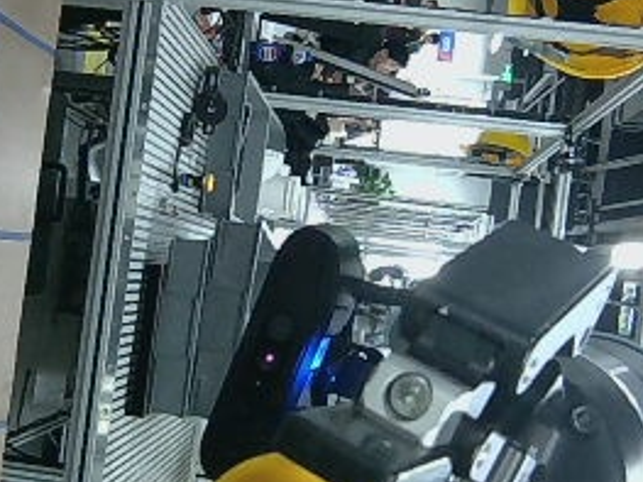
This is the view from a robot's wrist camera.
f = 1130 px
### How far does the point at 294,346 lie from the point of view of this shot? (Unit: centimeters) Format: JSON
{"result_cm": 35.0}

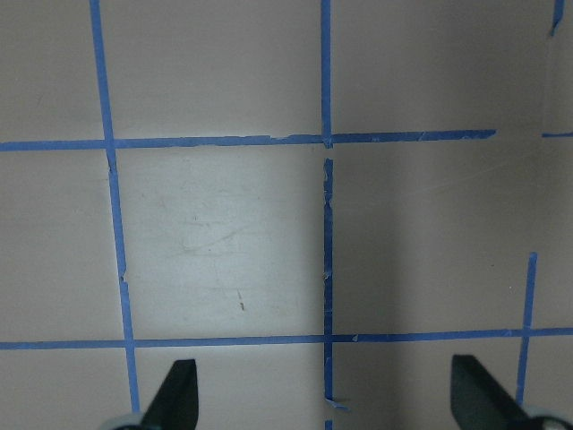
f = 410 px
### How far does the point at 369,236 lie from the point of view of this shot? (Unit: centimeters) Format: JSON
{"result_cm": 47.9}

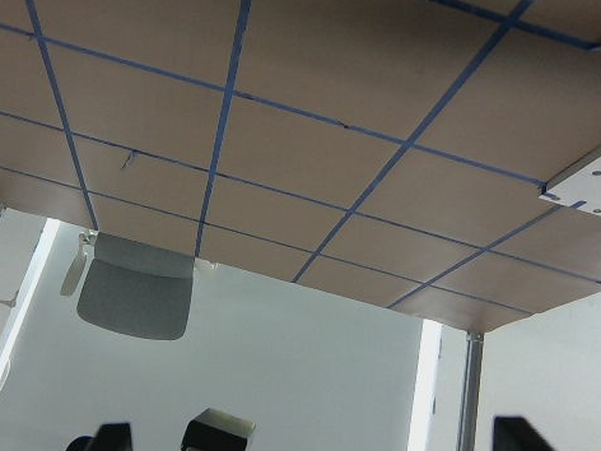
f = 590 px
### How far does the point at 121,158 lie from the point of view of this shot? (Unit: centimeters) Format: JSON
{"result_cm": 96.9}

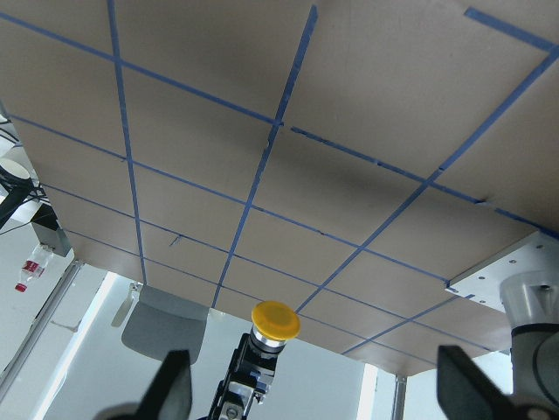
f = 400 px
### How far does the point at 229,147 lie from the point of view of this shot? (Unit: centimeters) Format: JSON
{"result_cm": 65.5}

